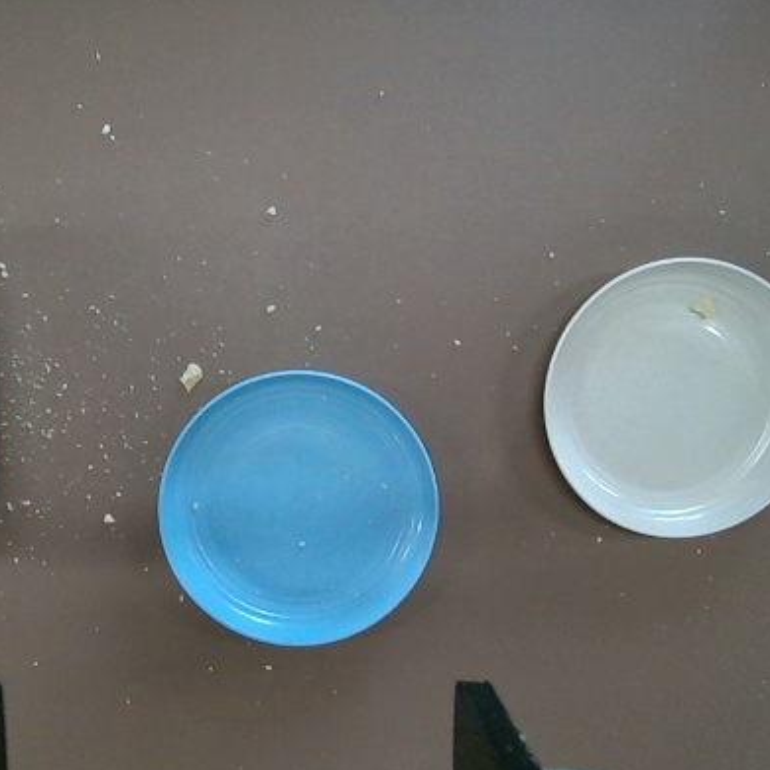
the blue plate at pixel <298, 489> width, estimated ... 19.7 cm
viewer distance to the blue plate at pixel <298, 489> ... 55.6 cm
